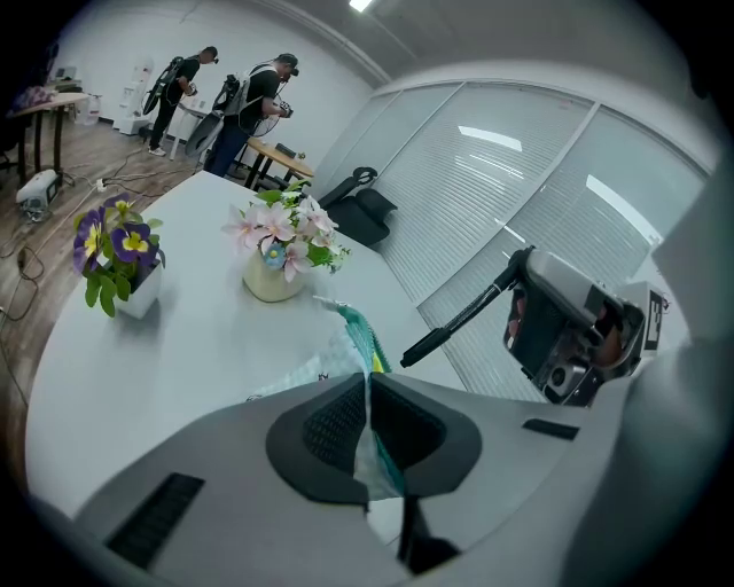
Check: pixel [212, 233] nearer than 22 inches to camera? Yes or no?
Yes.
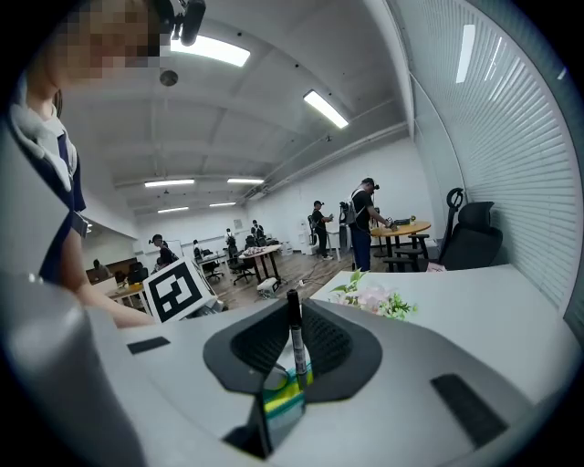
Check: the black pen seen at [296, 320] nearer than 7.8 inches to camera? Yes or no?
Yes.
